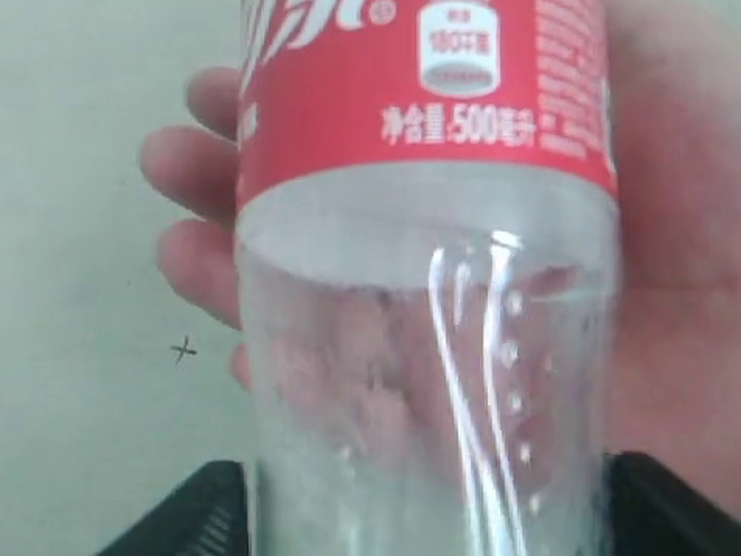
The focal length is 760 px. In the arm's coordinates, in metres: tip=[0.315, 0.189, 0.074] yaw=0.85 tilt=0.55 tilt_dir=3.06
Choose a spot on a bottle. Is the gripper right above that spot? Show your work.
Bottle: pixel (426, 230)
Spot straight below the gripper: (429, 516)
Error right in the image: about 0.003 m
Error up in the image: about 0.043 m
Image right, in the arm's axes = (cos(yaw), sin(yaw)) = (cos(0.85), sin(0.85)) = (0.660, 0.751)
Image up, in the arm's axes = (-sin(yaw), cos(yaw)) = (-0.751, 0.660)
Move = error right * image right + error up * image up = 0.003 * (0.660, 0.751) + 0.043 * (-0.751, 0.660) = (-0.030, 0.031) m
Target = tip + move = (0.315, 0.189) + (-0.030, 0.031) = (0.285, 0.220) m
Length of the move = sqrt((-0.030)^2 + 0.031^2) = 0.043 m
Lined up (within 0.02 m)? 0.043 >= 0.02, so no
